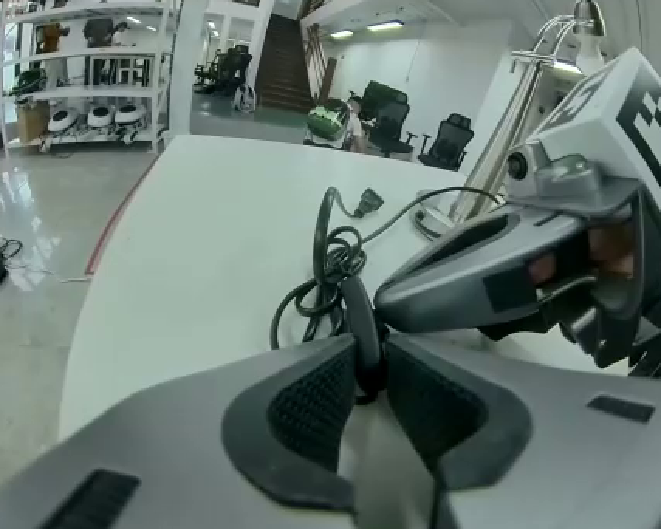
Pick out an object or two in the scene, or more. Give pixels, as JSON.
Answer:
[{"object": "cord", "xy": [361, 324]}]

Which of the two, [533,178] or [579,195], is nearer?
[579,195]

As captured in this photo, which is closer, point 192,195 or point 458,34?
point 192,195

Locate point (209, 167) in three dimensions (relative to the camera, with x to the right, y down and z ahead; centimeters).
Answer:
(-16.0, -11.9, 27.4)

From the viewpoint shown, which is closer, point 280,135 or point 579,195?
point 579,195

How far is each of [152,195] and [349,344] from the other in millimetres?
233

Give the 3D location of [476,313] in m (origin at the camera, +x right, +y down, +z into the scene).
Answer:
(0.063, 0.024, 0.092)

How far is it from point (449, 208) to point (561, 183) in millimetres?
199

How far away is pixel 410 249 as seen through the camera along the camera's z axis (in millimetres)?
225

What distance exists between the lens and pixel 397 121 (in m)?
2.65

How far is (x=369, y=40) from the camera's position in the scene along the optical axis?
3383 millimetres

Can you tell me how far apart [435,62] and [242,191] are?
420.5cm

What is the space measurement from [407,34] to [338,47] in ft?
6.20

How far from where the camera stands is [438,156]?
2661mm

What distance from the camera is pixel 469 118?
2468mm

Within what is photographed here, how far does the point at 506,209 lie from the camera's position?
11.5 cm

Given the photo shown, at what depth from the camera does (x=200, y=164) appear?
27.7 cm

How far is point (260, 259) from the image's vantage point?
0.18 m
